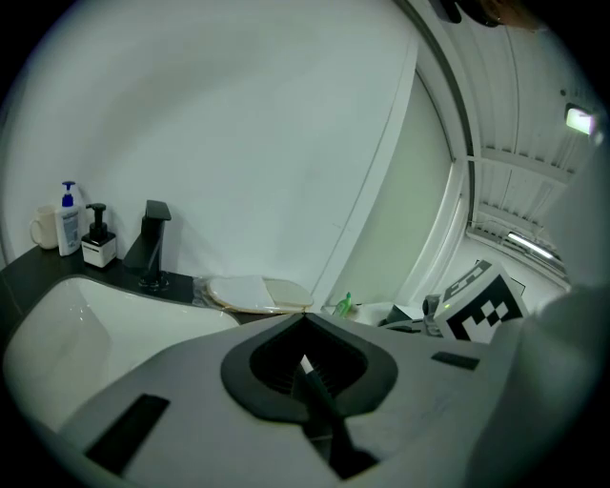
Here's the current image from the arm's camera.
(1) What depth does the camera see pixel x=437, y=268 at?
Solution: Looks like 152.2 centimeters.
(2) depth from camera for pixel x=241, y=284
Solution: 35.8 centimeters or so.
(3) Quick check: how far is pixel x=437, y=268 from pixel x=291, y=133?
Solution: 227.6 centimeters
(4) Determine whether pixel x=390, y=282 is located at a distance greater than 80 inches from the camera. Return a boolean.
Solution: False
